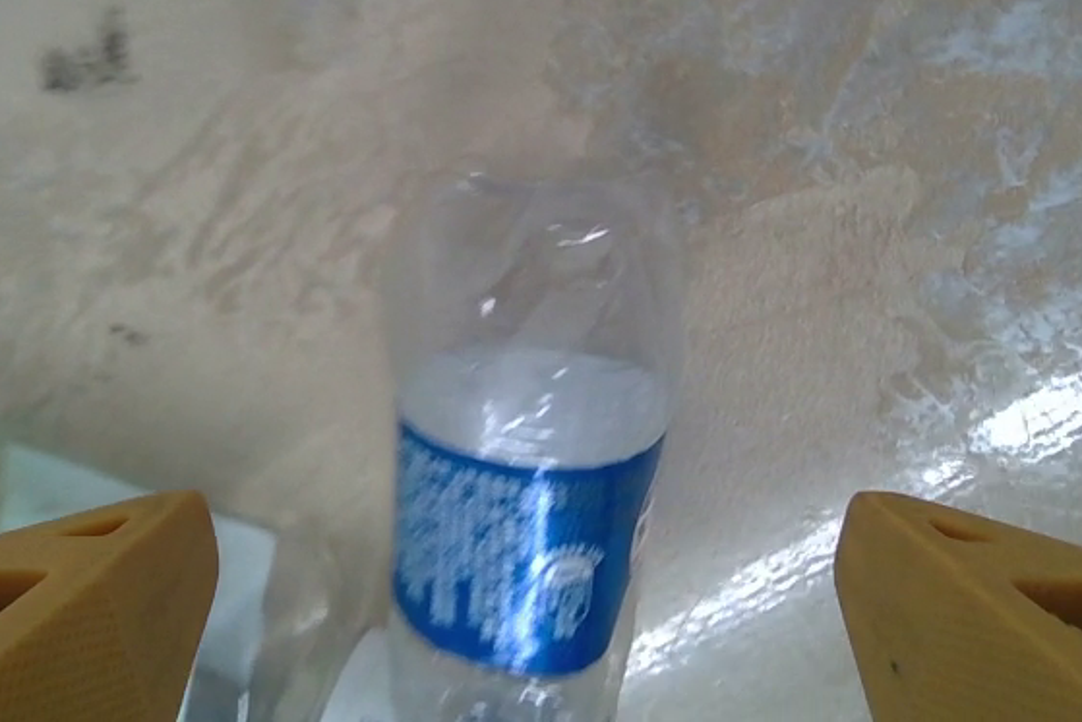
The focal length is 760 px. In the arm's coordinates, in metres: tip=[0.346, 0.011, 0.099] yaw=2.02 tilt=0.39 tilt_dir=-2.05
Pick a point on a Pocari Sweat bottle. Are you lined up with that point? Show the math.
Pocari Sweat bottle: pixel (531, 291)
Where the gripper would land: (578, 424)
Error right in the picture ≈ -0.008 m
Error up in the picture ≈ 0.022 m
Picture right, in the arm's axes = (cos(yaw), sin(yaw)) = (cos(2.02), sin(2.02)) = (-0.434, 0.901)
Picture up, in the arm's axes = (-sin(yaw), cos(yaw)) = (-0.901, -0.434)
Move = error right × picture right + error up × picture up = -0.008 × (-0.434, 0.901) + 0.022 × (-0.901, -0.434) = (-0.016, -0.017) m
Target = tip + move = (0.346, 0.011) + (-0.016, -0.017) = (0.330, -0.006) m
Distance to move = √((-0.016)² + (-0.017)²) = 0.023 m
Lined up (within 0.02 m)? 0.023 ≥ 0.02, so no
